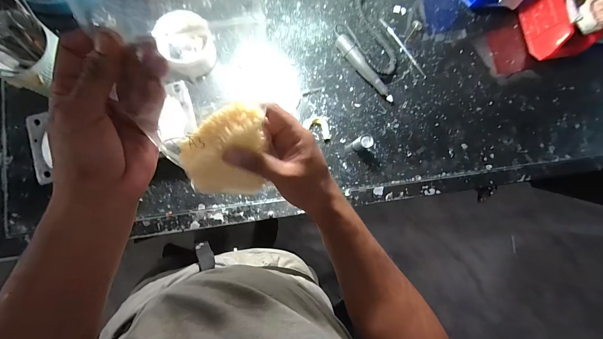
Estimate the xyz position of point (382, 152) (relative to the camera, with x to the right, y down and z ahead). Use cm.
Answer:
(16.7, -3.6, 55.2)

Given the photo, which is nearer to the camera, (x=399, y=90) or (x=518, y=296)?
(x=399, y=90)

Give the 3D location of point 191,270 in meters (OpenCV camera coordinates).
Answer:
(-0.169, 0.155, 0.412)

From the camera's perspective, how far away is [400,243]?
4.390 ft

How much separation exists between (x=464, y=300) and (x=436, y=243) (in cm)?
30.2

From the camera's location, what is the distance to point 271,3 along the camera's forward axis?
0.555 meters

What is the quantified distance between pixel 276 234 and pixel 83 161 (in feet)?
3.522

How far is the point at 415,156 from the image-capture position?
556mm

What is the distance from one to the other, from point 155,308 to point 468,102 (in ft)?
2.198

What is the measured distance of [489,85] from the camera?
0.588 m

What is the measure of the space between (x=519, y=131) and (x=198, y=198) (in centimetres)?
68.9

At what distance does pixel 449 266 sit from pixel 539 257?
53.3 centimetres

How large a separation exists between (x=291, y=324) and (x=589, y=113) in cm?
80.4

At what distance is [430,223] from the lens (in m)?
1.281

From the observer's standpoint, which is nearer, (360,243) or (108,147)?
(108,147)

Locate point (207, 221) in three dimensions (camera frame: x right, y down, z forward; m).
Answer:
(-0.173, 0.095, 0.493)

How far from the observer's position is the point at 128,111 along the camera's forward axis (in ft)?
0.728

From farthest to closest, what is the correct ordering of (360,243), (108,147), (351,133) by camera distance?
(351,133), (360,243), (108,147)

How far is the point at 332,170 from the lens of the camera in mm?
532

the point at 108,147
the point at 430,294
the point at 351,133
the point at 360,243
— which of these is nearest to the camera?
the point at 108,147

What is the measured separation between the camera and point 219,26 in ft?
1.726

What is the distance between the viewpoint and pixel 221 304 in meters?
0.260

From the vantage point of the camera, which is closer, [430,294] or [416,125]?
[416,125]
